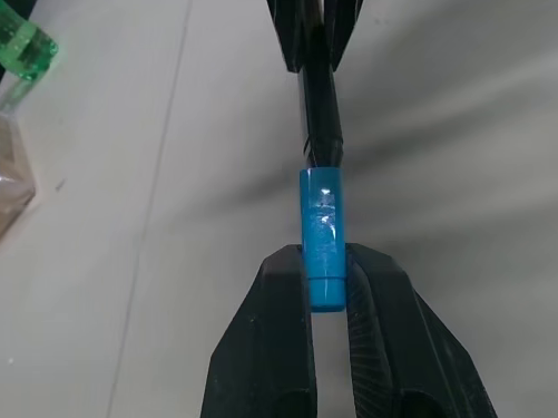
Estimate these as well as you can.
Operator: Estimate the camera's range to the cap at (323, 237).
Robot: 9.9 centimetres.
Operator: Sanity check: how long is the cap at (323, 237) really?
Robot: 3.3 centimetres.
